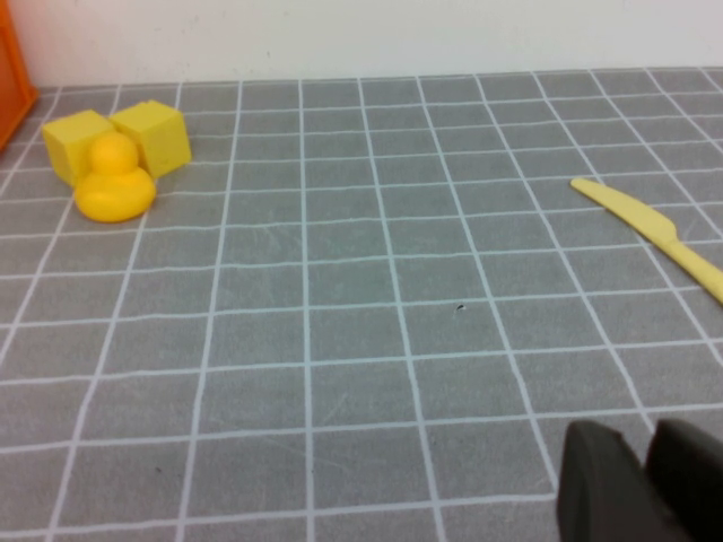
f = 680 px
[request] Tell me if the pale yellow knife at <655, 230> is beyond 29 cm from the camera. Reply YES or NO.
[reply] YES.
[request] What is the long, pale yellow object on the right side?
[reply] It looks like a pale yellow plastic knife.
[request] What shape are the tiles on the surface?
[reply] Square
[request] Which is farther out, point <546, 247> or point <516, 49>?
[reply] point <516, 49>
[request] Please report the distance between the lens and point <214, 253>. I need it in cm. A rough figure will do. Number only.
[reply] 41
[request] Please determine whether point <35, 268> is closer to the camera than point <534, 190>. Reply YES or NO.
[reply] YES.
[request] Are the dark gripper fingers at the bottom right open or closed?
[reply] Nearly or fully closed
